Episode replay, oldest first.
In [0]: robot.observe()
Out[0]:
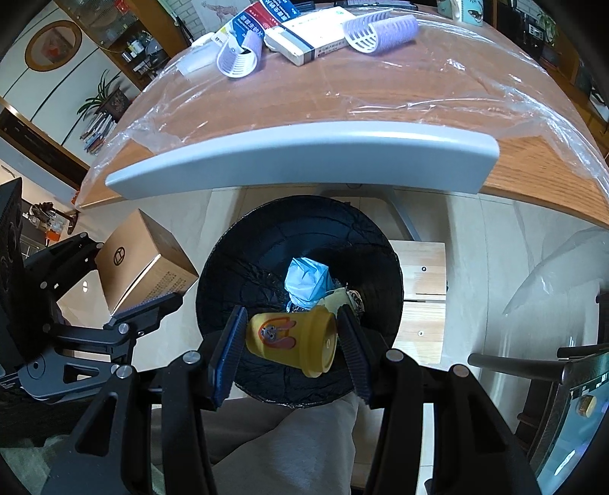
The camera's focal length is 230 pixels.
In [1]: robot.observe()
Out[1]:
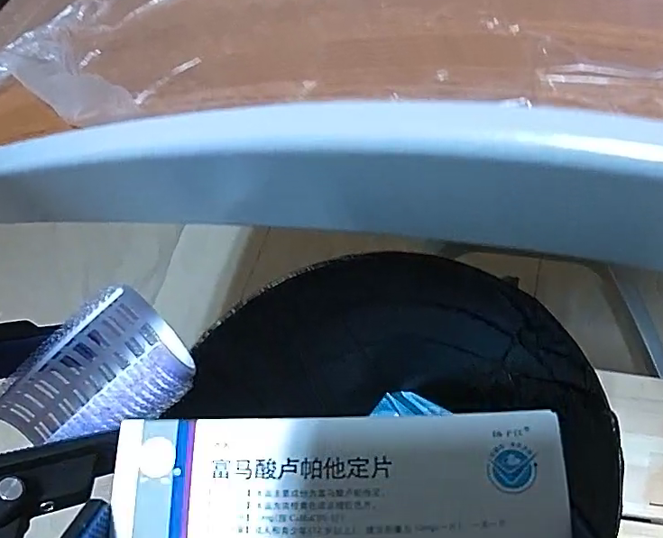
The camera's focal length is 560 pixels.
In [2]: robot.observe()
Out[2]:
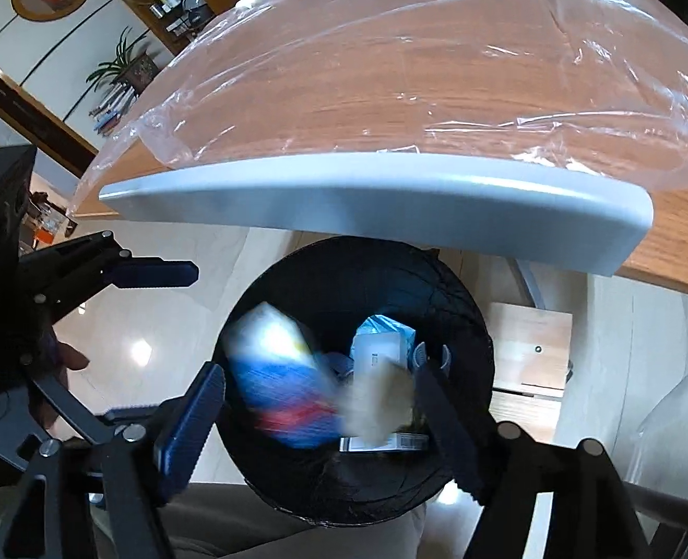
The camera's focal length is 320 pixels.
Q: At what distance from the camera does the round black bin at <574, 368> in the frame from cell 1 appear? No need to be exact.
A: Roughly 22 centimetres.
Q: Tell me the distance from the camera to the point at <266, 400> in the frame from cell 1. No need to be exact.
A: The depth is 34 centimetres.
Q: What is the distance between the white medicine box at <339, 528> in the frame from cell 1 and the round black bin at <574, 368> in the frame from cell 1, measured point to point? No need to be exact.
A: About 17 centimetres, straight-line.
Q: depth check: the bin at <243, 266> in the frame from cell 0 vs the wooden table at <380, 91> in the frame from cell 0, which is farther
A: That would be the bin.
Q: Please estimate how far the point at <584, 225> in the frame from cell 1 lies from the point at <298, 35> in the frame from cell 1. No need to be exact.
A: Approximately 11 centimetres.
